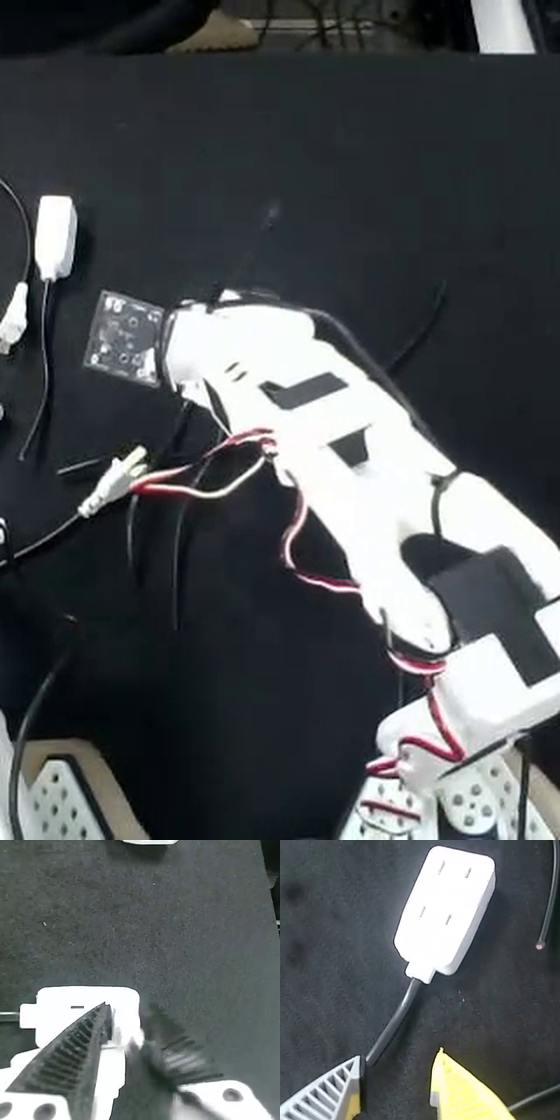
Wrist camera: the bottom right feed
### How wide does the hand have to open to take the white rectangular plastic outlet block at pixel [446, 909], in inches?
Close to 1.3 in.

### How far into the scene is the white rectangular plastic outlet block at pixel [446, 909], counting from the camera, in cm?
About 15.0 cm.

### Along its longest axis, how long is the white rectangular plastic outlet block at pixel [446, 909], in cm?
It comes to about 5.8 cm.

